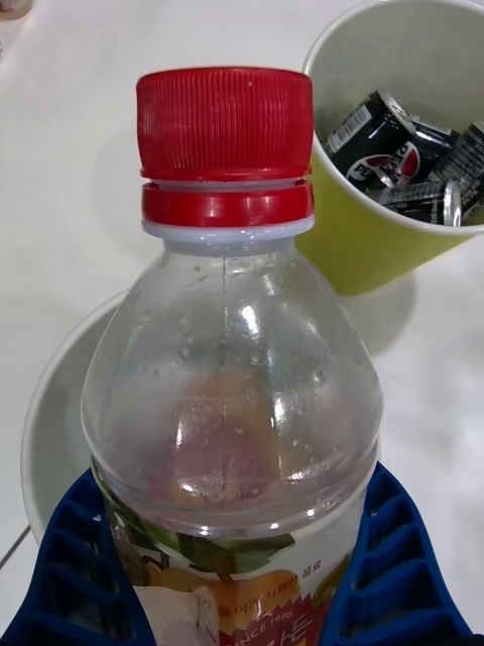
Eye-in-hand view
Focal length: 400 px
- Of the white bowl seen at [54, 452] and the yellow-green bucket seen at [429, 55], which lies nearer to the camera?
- The white bowl.
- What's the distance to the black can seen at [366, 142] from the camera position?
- 34.4 cm.
